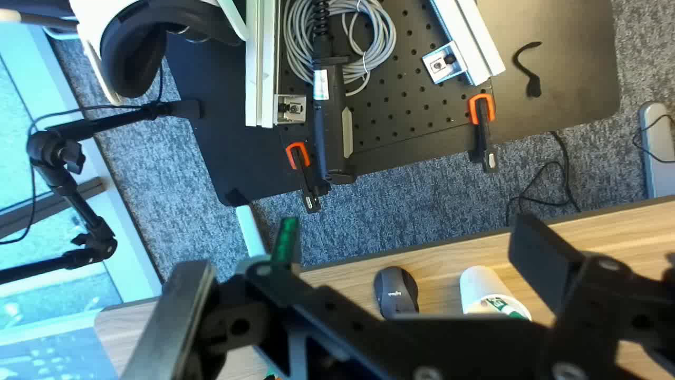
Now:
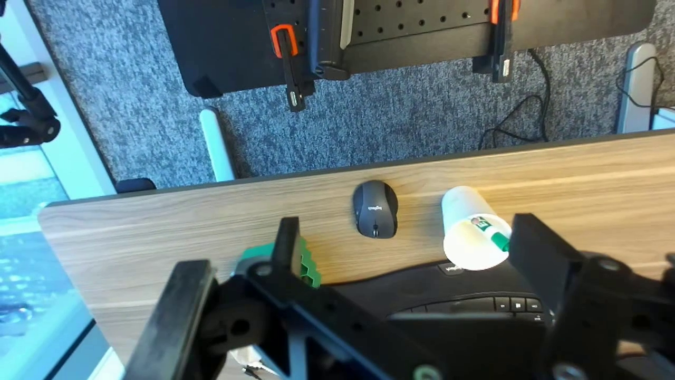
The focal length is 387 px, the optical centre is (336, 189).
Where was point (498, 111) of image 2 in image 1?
[519, 179]
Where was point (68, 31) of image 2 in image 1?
[124, 148]
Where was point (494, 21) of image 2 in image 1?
[475, 122]
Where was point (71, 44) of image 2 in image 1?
[126, 158]
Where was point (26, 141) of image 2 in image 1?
[90, 261]
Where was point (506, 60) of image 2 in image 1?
[490, 154]
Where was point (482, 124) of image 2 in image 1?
[506, 194]
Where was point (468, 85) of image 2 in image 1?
hidden
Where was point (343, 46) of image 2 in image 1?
[346, 155]
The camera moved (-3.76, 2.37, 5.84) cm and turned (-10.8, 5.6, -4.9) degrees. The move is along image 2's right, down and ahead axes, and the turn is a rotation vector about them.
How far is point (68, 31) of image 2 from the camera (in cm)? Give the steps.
Match in image 1: (124, 148)
Lens distortion: small
With the camera's turn undone = (124, 148) rotated by (10.8, -5.6, 4.9) degrees = (69, 45)
Shift in y = 45 − 31 = 14 px
Pixels from centre = 45 − 189 = -144 px
Depth = (focal length × move down − pixels from centre × move ahead) / shift = (387 × 2.37 − (-144) × 5.84) / 14 = (917.19 − (-840.96)) / 14 = 1758.15 / 14 = 125.6 cm
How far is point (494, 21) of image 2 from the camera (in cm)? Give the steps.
Match in image 1: (475, 122)
Lens distortion: small
With the camera's turn undone = (475, 122) rotated by (10.8, -5.6, 4.9) degrees = (448, 58)
Shift in x = 448 − 494 = -46 px
Pixels from centre = 448 − 336 = 112 px
Depth = (focal length × move right − pixels from centre × move ahead) / shift = (387 × (-3.76) − 112 × 5.84) / (-46) = (-1455.12 − 654.08) / (-46) = -2109.2 / (-46) = 45.9 cm
